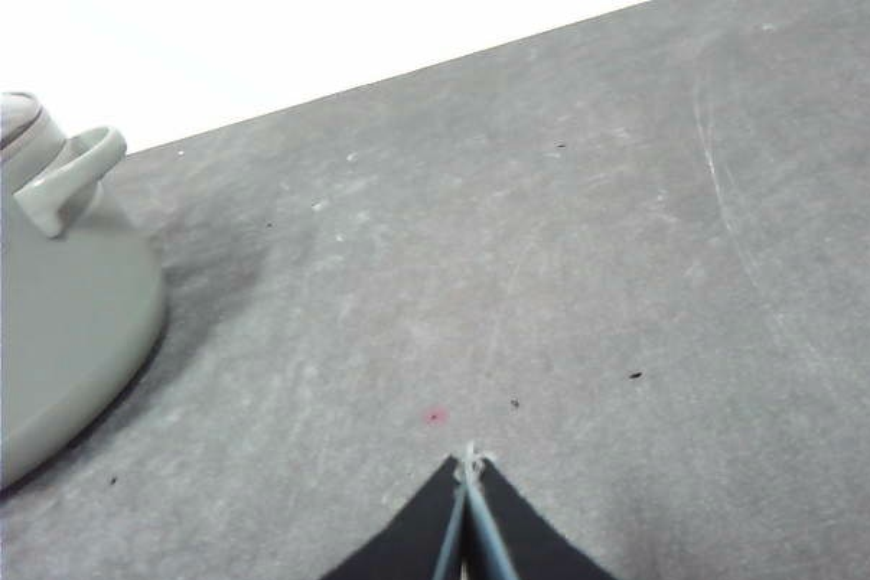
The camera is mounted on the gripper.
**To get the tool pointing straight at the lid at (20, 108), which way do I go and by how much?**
Before approaching the lid at (20, 108), the arm must first move 22.2 cm left and 6.5 cm up.

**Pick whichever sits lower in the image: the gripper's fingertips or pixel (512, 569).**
In the image, pixel (512, 569) appears lower than the gripper's fingertips.

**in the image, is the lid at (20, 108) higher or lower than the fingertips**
The lid at (20, 108) is higher in the image.

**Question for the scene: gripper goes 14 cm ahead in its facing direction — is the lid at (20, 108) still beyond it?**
Yes.

